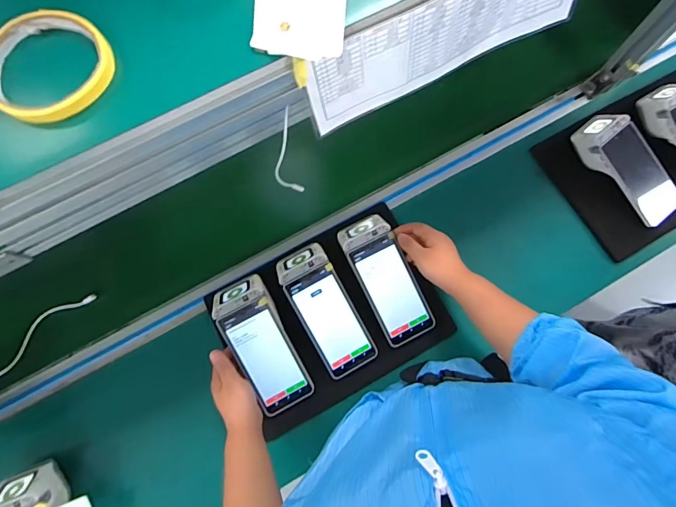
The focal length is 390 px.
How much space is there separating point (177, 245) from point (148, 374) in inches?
8.57

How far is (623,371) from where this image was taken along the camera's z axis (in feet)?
1.137

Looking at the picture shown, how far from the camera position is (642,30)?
0.582 m

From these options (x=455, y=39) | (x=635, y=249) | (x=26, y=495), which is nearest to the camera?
(x=455, y=39)

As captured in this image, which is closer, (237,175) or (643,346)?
(237,175)

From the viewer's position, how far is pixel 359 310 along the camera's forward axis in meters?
0.630

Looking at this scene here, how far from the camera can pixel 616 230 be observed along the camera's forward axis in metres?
0.670

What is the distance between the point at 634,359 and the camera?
0.792 meters

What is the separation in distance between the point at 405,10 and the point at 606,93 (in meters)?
0.625

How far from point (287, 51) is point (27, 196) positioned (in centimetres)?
21.4

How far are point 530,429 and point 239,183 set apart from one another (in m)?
0.575

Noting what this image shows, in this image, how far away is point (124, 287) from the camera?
0.723 meters

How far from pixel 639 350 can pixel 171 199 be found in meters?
0.965

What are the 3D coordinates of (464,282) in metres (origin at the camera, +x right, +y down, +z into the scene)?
(0.170, 0.038, 0.513)

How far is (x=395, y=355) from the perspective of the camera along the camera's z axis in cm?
63.4

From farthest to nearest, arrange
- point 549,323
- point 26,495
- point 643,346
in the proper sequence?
point 643,346 → point 26,495 → point 549,323

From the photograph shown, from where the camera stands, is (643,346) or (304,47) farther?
(643,346)

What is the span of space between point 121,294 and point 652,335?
1040 millimetres

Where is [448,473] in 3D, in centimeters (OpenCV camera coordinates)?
(7.7, 15.1, 27.2)

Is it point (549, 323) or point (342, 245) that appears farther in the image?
point (342, 245)

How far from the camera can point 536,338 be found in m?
0.428

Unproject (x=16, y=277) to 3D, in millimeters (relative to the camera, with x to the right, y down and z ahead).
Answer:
(-569, 40, 744)

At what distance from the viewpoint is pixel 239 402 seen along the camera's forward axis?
1.828 ft
